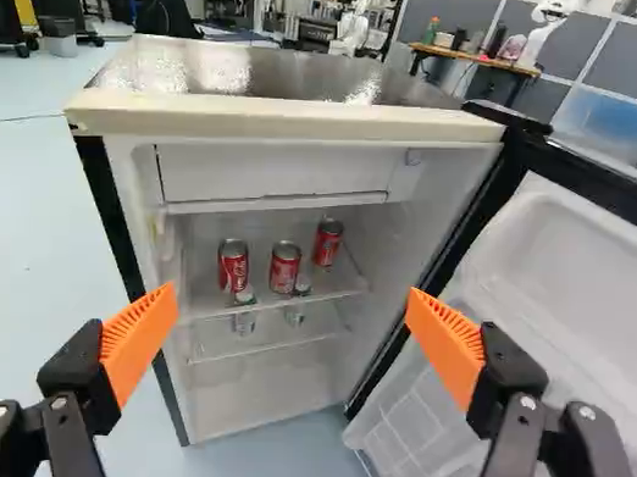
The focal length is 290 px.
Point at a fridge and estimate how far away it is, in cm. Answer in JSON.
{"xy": [536, 239], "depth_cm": 33.3}
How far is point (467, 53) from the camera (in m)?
2.574
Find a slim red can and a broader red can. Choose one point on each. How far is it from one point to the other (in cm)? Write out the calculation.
Slim red can: pixel (232, 249), depth ≈ 53.7 cm
Broader red can: pixel (287, 255), depth ≈ 54.4 cm
Difference across the image ≈ 10.2 cm
Depth difference = 54.4 − 53.7 = 0.7 cm
Total distance = √(difference across the image² + depth difference²) = √(10.2² + 0.7²) = 10.2 cm
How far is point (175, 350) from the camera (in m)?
0.469
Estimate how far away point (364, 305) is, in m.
0.673
